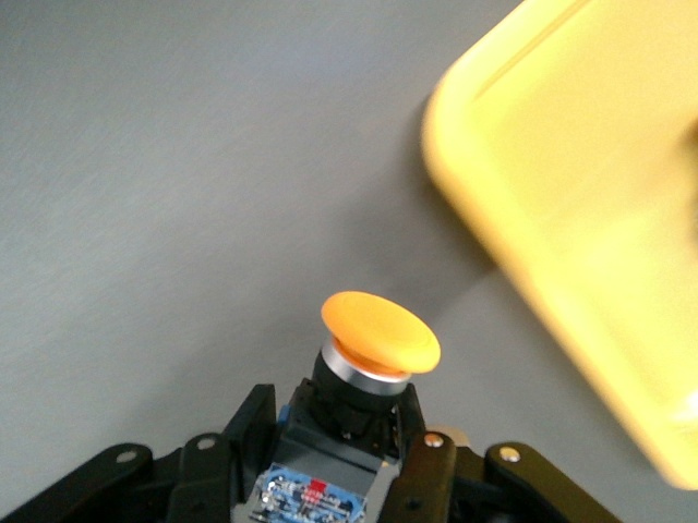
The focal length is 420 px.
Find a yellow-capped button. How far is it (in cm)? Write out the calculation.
Location: (378, 335)
Edge pixels: (322, 307), (436, 364)
Apparent size = √((436 − 322)² + (364 − 307)²) = 127 px
Actual size ≈ 4.3 cm
Depth = focal length × actual size / apparent size = 420 × 4.3 / 127 = 14.2 cm
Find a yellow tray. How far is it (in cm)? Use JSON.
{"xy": [561, 135], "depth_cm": 21.0}
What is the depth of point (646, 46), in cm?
20.1
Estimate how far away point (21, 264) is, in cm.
20.2
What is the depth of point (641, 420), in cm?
26.1
